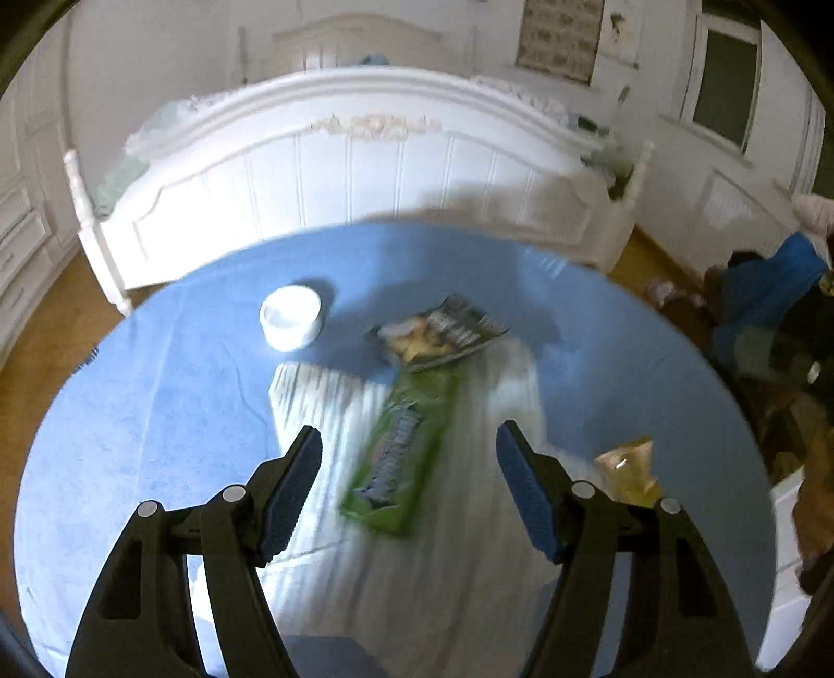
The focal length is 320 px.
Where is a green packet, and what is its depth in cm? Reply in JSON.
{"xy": [397, 457], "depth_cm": 12.4}
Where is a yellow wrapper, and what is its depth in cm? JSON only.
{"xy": [626, 464], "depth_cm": 13.5}
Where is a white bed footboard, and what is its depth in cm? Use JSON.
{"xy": [319, 149], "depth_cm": 67.0}
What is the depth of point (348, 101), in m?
0.59
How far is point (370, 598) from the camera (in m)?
0.10
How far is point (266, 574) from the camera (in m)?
0.10
